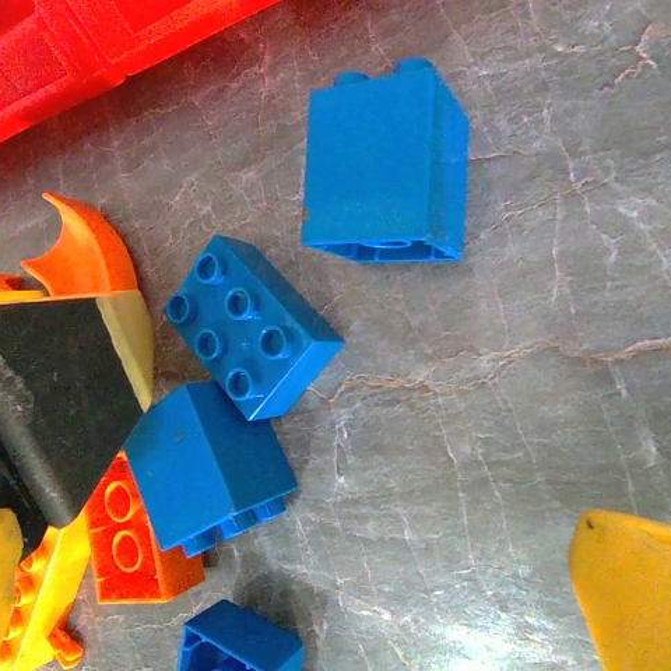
Question: If a robot correctly reported which side of the blue brick near 213,474 the blue lego near 387,136 is on, what did it report, left or right?
A. left B. right
Answer: B.

Question: Listing the blue brick near 213,474 and the blue lego near 387,136 by position from left to right, someone accidentally reversed the order. Which ended up first, the blue lego near 387,136 or the blue brick near 213,474?
A. the blue lego B. the blue brick
Answer: A.

Question: Which has less clearance from the photo's top edge, the blue lego near 387,136 or the blue brick near 213,474?
A. the blue brick B. the blue lego
Answer: B.

